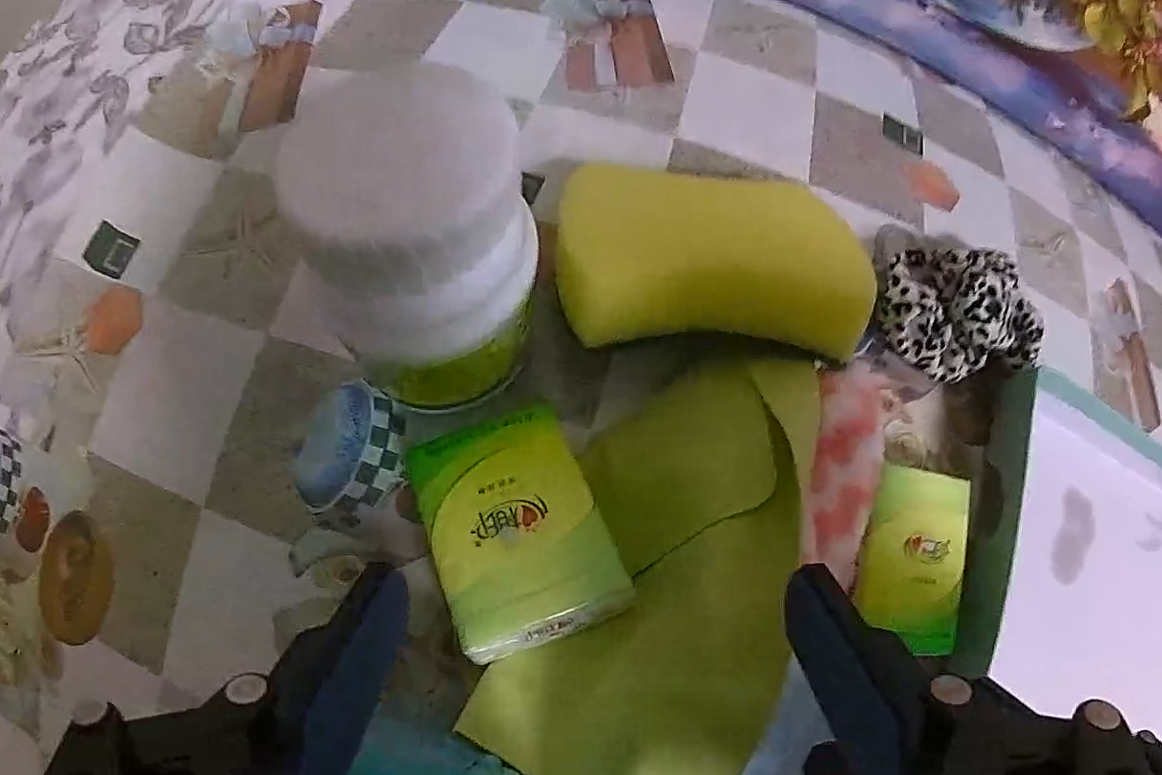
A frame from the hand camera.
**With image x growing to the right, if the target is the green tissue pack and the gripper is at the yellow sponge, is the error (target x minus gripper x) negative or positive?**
negative

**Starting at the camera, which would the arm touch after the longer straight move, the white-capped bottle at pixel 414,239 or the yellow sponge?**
the yellow sponge

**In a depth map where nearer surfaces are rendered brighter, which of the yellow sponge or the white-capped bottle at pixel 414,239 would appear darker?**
the yellow sponge

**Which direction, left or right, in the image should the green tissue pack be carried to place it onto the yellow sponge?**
right

